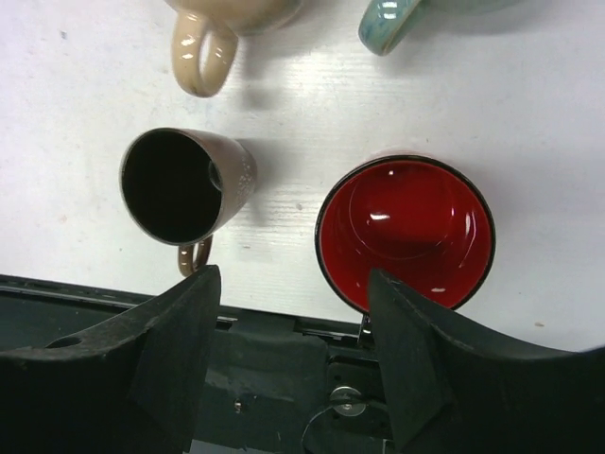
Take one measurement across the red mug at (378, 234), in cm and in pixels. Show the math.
Physical size ~ 8.7 cm
Edges: (314, 239), (494, 227)
Size in the image = sqrt((494 - 314)**2 + (239 - 227)**2) = 180 px
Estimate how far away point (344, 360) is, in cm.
30.6
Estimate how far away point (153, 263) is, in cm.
33.2
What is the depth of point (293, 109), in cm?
26.5
